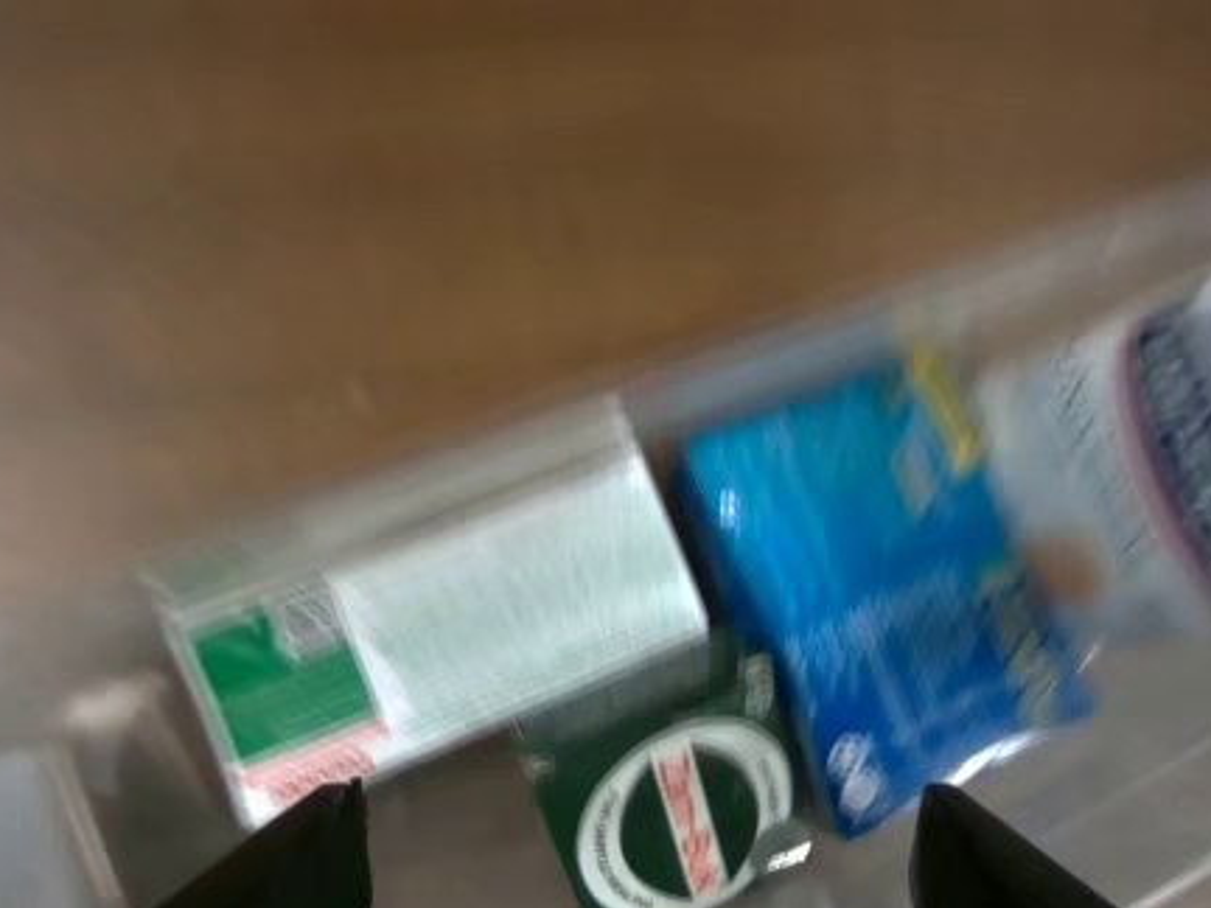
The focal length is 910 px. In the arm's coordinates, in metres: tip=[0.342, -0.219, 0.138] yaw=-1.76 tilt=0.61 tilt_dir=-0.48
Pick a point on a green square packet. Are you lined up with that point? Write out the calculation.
Green square packet: pixel (660, 760)
Where the gripper would land if lowered straight down: (541, 716)
Gap right in the image: about 0.025 m
Gap up in the image: about -0.008 m
Image right, in the arm's axes = (cos(yaw), sin(yaw)) = (cos(-1.76), sin(-1.76)) = (-0.188, -0.982)
Image up, in the arm's axes = (-sin(yaw), cos(yaw)) = (0.982, -0.188)
Move = gap right * image right + gap up * image up = 0.025 * (-0.188, -0.982) + (-0.008) * (0.982, -0.188) = (-0.013, -0.023) m
Target = tip + move = (0.342, -0.219) + (-0.013, -0.023) = (0.329, -0.242) m
Distance to move = sqrt((-0.013)^2 + (-0.023)^2) = 0.026 m
Lined up (within 0.02 m)? 0.026 >= 0.02, so no
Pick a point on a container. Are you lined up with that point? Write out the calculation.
Container: pixel (32, 696)
Where the gripper would land if lowered straight down: (541, 716)
Gap right in the image: about -0.119 m
Gap up in the image: about 0.001 m
Image right, in the arm's axes = (cos(yaw), sin(yaw)) = (cos(-1.76), sin(-1.76)) = (-0.188, -0.982)
Image up, in the arm's axes = (-sin(yaw), cos(yaw)) = (0.982, -0.188)
Move = gap right * image right + gap up * image up = -0.119 * (-0.188, -0.982) + 0.001 * (0.982, -0.188) = (0.023, 0.117) m
Target = tip + move = (0.342, -0.219) + (0.023, 0.117) = (0.365, -0.102) m
Distance to move = sqrt(0.023^2 + 0.117^2) = 0.119 m
Lined up (within 0.02 m)? 0.119 >= 0.02, so no
